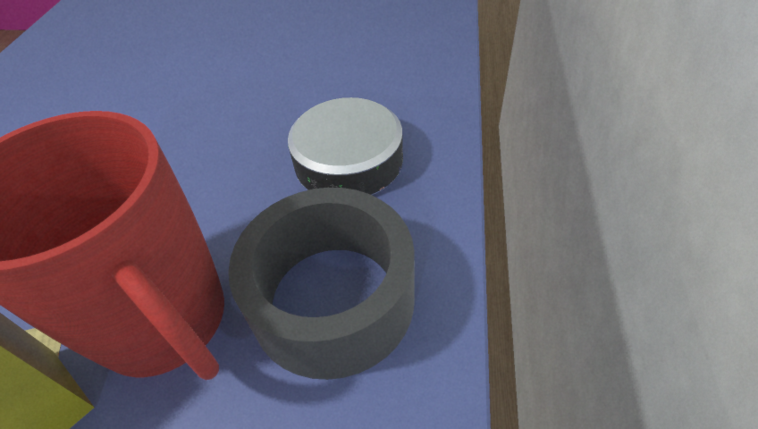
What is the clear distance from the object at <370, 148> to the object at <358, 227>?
2.8 cm
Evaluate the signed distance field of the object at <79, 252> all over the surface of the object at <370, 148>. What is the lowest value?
8.6 cm
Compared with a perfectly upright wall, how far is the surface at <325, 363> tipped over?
0°
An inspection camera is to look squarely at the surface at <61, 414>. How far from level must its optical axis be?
0°
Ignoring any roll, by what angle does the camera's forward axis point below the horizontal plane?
50°
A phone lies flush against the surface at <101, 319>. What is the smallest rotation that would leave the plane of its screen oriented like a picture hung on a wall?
2°
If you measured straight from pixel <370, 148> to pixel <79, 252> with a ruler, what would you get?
19.6 cm
